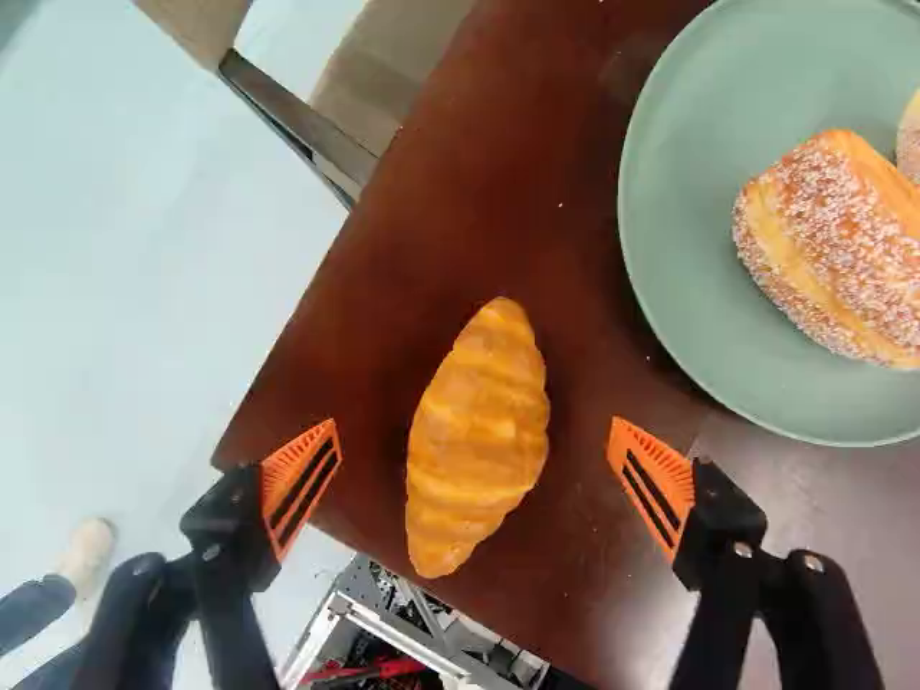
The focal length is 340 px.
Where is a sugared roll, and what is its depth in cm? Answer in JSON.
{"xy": [831, 245], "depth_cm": 14.1}
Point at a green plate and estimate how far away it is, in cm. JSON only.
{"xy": [669, 217], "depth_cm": 18.6}
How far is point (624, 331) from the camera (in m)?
0.20
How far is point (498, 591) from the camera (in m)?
0.20
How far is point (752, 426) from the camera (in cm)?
19.5
